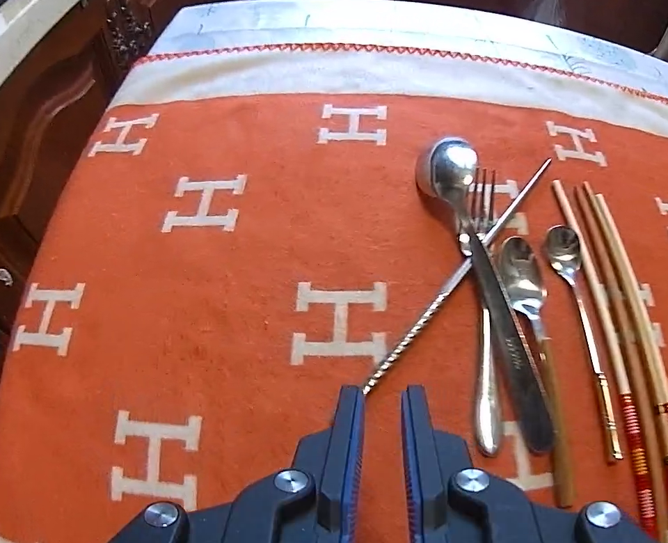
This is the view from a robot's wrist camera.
**Question:** Say whether the spot at pixel column 435, row 205 sits closer to the lens than the spot at pixel column 205, row 364 does. True or false?
**Answer:** False

**Question:** Based on this photo, what's the distance between the spot at pixel column 487, row 503 and the thin metal chopstick at column 454, row 276? Round it. Not visible? Then just say "None".
**Answer:** 0.16 meters

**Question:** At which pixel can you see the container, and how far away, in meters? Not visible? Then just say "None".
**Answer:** None

**Question:** Quick one: depth of the spot at pixel column 89, row 175? Round it.
**Answer:** 0.26 meters

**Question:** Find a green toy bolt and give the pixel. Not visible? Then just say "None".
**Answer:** None

